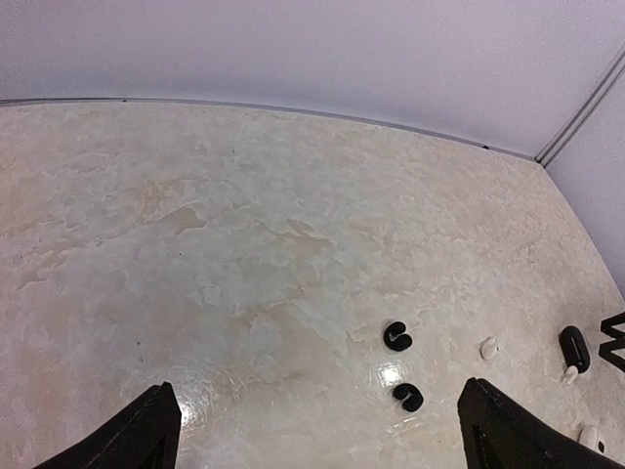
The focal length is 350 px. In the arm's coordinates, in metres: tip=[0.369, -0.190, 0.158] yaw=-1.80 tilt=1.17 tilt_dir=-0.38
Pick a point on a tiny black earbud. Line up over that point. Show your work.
Tiny black earbud: pixel (397, 341)
Spot straight below the gripper: (247, 443)
Offset right in the picture ≈ 0.122 m
Offset up in the picture ≈ 0.088 m
Picture right, in the arm's axes = (cos(yaw), sin(yaw)) = (cos(-1.80), sin(-1.80)) = (-0.227, -0.974)
Picture up, in the arm's axes = (-sin(yaw), cos(yaw)) = (0.974, -0.227)
Move = offset right × picture right + offset up × picture up = 0.122 × (-0.227, -0.974) + 0.088 × (0.974, -0.227) = (0.058, -0.139) m
Target = tip + move = (0.369, -0.190) + (0.058, -0.139) = (0.427, -0.329) m
Length of the move = √(0.058² + (-0.139)²) = 0.151 m
Lined up before moving (within 0.02 m)? 0.151 ≥ 0.02, so no
